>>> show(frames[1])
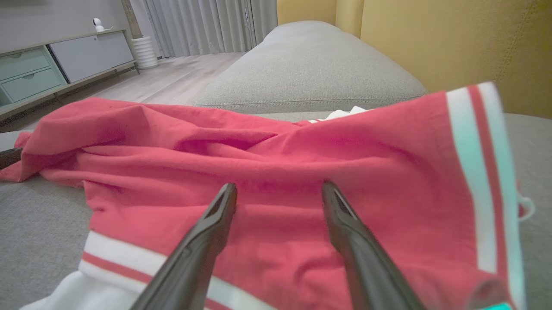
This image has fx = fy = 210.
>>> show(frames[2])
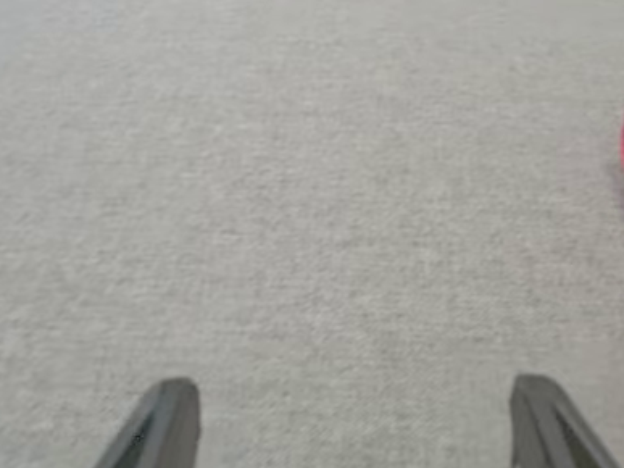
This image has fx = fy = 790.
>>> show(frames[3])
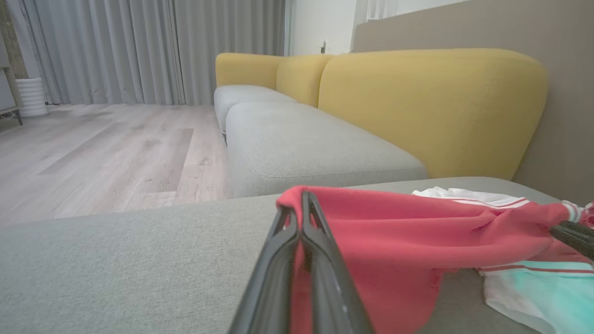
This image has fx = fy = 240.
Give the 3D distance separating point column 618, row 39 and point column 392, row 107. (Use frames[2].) 11.9 cm
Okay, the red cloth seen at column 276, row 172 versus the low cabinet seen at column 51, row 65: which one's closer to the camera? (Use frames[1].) The red cloth
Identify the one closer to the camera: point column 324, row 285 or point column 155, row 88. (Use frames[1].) Point column 324, row 285
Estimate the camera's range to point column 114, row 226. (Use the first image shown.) 11.3 cm
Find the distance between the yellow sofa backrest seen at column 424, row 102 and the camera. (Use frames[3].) 81.0 cm
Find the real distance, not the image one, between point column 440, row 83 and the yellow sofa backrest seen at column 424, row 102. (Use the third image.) 7.5 cm
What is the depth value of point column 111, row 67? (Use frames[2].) 30.2 cm
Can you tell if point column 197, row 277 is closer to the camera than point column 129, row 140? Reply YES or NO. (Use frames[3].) YES
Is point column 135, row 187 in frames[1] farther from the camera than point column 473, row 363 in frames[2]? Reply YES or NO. NO
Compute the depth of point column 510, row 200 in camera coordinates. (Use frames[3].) 35.3 cm
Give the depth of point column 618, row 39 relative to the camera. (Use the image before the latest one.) 32.7 cm
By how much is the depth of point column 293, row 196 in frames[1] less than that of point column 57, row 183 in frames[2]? 11.6 cm
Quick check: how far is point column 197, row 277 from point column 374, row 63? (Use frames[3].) 113.1 cm
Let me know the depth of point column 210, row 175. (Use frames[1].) 12.7 cm
